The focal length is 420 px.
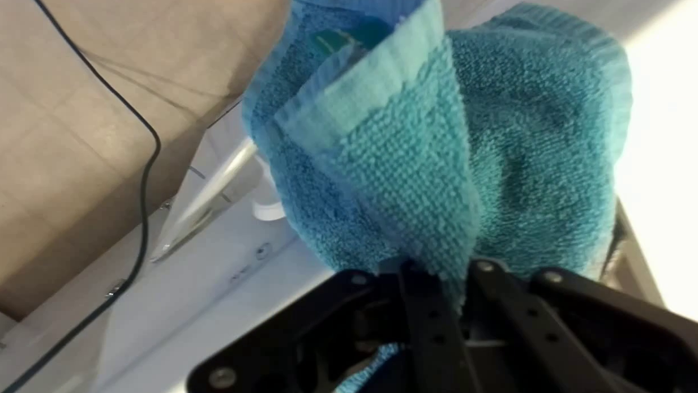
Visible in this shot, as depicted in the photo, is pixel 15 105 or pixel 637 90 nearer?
pixel 637 90

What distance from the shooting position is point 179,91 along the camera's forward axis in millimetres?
1023

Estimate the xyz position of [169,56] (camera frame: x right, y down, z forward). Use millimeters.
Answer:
(-423, -331, 989)

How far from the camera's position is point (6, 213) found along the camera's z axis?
104.5 cm

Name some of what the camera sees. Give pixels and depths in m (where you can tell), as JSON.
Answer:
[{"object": "cable", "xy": [145, 182]}, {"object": "towel", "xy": [407, 164], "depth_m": 0.127}]

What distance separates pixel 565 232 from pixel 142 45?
3.474 ft

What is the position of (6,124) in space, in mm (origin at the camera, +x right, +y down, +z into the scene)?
(-790, -165, 970)

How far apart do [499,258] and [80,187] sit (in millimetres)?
1172

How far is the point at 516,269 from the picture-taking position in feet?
0.455

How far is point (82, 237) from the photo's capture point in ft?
3.622

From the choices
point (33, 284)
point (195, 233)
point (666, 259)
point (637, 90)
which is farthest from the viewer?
point (33, 284)

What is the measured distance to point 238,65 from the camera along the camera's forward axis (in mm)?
1029

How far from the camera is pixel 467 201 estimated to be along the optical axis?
0.408 ft

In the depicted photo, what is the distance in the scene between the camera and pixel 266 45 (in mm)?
1025

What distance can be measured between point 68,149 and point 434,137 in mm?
1141

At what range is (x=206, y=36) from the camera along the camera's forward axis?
98.9 centimetres

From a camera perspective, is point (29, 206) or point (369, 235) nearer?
point (369, 235)

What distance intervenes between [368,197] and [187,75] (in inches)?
39.91
